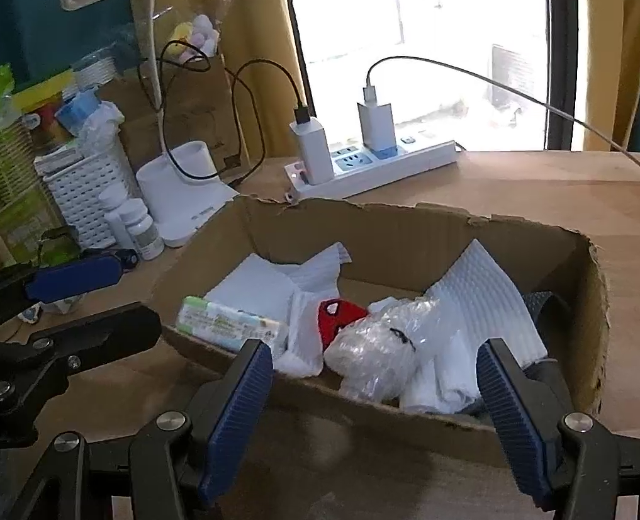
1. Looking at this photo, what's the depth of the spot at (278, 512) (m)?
Approximately 0.181 meters.
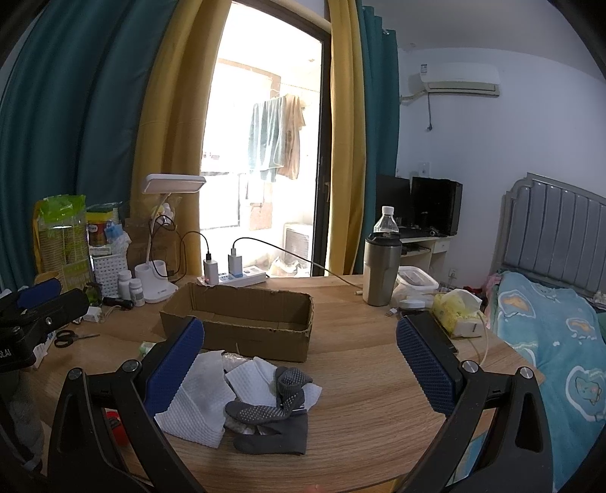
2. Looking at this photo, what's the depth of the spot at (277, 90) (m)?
Approximately 1.725 meters.
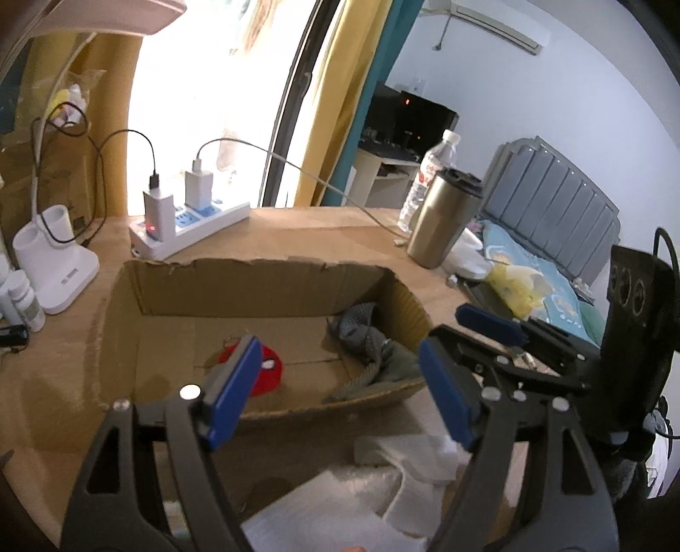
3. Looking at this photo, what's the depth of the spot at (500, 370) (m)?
Approximately 0.106 meters.
